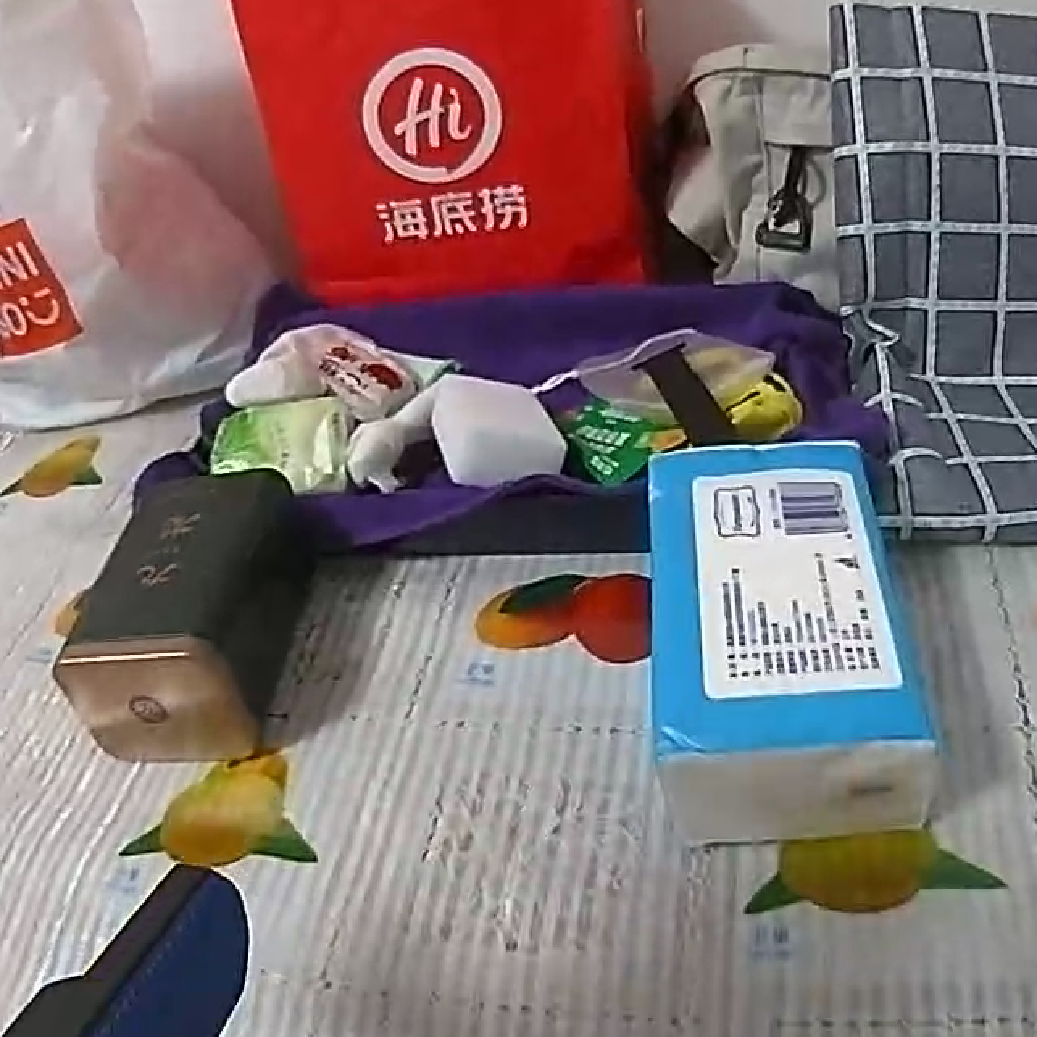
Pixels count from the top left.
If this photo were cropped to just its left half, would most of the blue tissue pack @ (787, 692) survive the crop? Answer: no
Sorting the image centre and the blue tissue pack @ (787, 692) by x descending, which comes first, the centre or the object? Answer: the object
